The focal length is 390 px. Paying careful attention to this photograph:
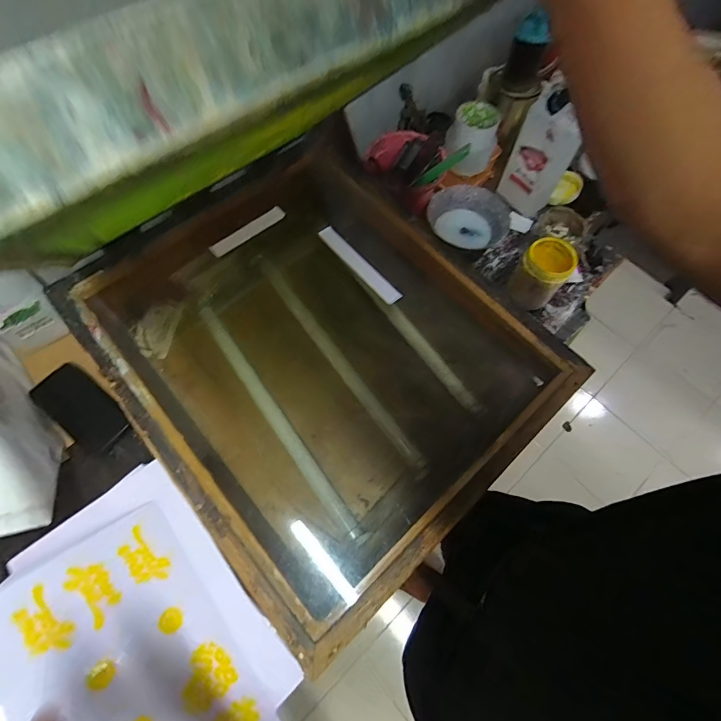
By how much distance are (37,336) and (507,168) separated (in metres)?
0.908

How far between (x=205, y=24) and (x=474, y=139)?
2.358 ft

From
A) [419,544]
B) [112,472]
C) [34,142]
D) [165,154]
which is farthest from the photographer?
[112,472]

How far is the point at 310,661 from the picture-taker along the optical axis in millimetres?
393

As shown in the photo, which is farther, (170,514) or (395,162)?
(395,162)

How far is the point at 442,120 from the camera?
783 mm

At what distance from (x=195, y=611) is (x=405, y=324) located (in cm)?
47.8

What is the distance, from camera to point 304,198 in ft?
2.221

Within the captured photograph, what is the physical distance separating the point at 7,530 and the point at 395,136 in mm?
813

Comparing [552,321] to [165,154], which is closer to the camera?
[165,154]

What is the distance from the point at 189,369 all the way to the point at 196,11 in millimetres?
576

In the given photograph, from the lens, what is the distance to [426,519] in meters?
0.451

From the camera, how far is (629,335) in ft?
5.162

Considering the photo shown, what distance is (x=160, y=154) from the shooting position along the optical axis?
0.147 m

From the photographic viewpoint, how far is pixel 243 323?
70.6 centimetres

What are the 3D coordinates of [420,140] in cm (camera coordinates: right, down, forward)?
(11.0, -40.4, 72.3)

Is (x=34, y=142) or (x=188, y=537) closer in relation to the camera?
(x=34, y=142)

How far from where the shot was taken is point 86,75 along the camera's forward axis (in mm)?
130

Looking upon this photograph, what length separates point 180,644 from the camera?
1.515 ft

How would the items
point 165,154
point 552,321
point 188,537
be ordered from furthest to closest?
point 552,321, point 188,537, point 165,154

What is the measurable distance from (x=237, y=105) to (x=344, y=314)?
1.758 ft

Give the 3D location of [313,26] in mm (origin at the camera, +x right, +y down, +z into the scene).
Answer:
(-20, -139, 163)

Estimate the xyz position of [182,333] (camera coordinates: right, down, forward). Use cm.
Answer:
(-30.0, -4.6, 66.1)
